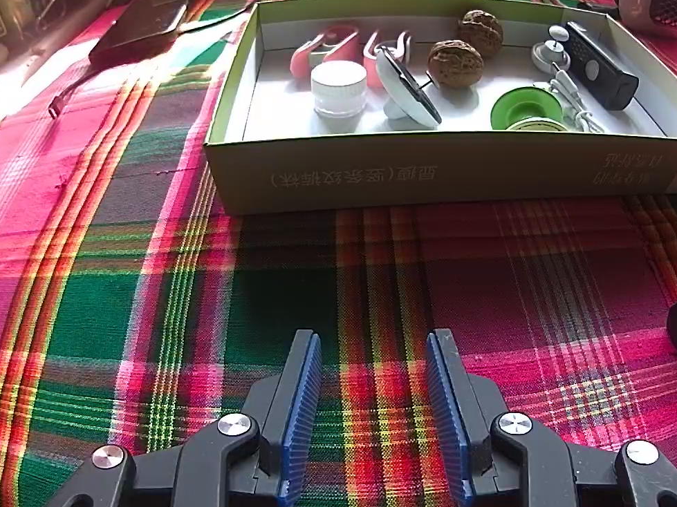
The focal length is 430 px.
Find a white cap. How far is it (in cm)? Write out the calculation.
Position in the image: (339, 82)
Edges: (311, 88), (366, 88)
Span in the image = 366 − 311 = 55 px
True span ≈ 2.6 cm
Depth = focal length × true span / span in the image = 430 × 2.6 / 55 = 20.3 cm
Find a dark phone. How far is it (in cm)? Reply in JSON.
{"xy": [143, 32], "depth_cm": 26.4}
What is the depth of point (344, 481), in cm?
10.3
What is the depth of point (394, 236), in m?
0.156
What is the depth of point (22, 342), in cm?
12.2
